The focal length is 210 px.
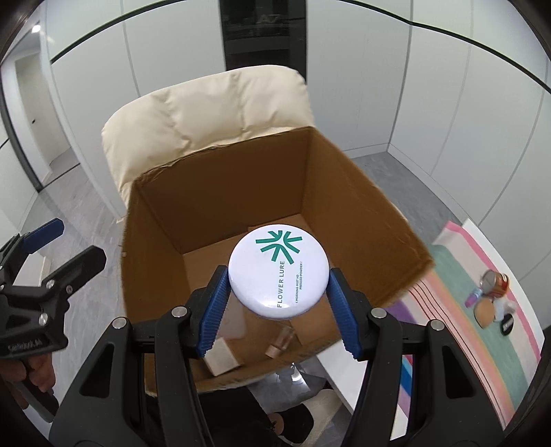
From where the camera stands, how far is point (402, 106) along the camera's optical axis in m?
1.104

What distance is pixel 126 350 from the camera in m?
0.046

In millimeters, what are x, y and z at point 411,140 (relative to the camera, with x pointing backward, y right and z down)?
(-1157, 913, -516)

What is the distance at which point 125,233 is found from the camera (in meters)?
0.193

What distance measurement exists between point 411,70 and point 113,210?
77.06 inches

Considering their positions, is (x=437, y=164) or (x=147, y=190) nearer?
(x=147, y=190)

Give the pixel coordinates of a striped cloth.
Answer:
(458, 309)

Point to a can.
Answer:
[496,282]

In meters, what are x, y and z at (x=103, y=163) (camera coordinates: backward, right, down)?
(-0.724, -0.812, -0.249)

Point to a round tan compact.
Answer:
(486, 309)

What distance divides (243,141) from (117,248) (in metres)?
1.090

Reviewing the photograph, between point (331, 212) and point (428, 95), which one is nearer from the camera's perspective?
point (331, 212)

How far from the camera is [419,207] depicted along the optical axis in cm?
104.0

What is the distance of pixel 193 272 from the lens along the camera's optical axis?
1.267 ft

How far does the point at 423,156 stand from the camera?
110.4 cm

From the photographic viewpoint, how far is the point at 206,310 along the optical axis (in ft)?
0.246

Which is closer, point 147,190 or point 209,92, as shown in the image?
point 147,190

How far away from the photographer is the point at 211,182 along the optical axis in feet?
1.042

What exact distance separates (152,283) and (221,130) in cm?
37.0

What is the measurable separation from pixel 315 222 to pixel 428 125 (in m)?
1.175

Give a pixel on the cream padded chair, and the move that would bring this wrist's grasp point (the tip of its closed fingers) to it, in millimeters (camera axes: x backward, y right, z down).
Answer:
(207, 110), offset (-288, -157, -275)

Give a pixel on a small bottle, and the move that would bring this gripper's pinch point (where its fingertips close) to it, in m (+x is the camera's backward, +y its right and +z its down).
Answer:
(281, 342), offset (-0.166, 0.006, 0.165)

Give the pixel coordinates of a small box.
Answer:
(222,358)
